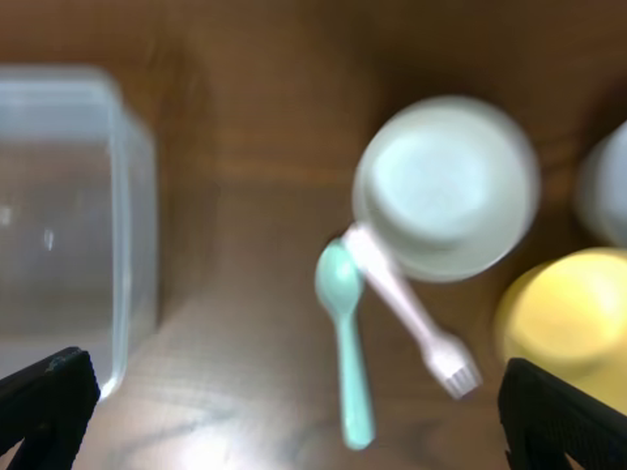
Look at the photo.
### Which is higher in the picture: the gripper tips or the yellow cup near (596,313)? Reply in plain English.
In the picture, the yellow cup near (596,313) appears higher than the gripper tips.

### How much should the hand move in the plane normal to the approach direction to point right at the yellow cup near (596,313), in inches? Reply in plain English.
Aligning the claw with the yellow cup near (596,313) in the end effector's frame takes 9 inches to the right and 5 inches down.

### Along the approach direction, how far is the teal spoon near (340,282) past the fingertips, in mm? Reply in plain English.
The gripper's remaining advance to be level with the teal spoon near (340,282) is 212 millimeters.

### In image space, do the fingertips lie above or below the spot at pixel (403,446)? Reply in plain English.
In the frame, the fingertips are above the spot at pixel (403,446).

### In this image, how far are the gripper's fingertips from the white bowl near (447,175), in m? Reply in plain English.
The white bowl near (447,175) lies roughly 0.28 meters from the fingertips.

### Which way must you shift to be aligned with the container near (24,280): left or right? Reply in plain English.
The container near (24,280) lies to the gripper's left.

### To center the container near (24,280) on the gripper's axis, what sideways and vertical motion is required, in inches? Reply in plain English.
Aligning the claw with the container near (24,280) in the end effector's frame takes 8 inches to the left and 4 inches down.

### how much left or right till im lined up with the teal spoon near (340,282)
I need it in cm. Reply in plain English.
The off-center distance of the teal spoon near (340,282) from the gripper centerline is 4 centimeters to the right.

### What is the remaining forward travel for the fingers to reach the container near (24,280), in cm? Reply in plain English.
In the pointing direction, the distance still to close between the jaws and the container near (24,280) is 22 centimeters.

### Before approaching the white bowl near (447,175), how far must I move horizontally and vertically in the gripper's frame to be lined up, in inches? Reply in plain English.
To center the white bowl near (447,175) on the tool axis, the gripper moves 5 inches to the right and 1 inch down.

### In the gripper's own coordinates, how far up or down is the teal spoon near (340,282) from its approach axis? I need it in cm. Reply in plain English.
The gripper's vertical error to the teal spoon near (340,282), expressed in its own frame, is 10 centimeters down.

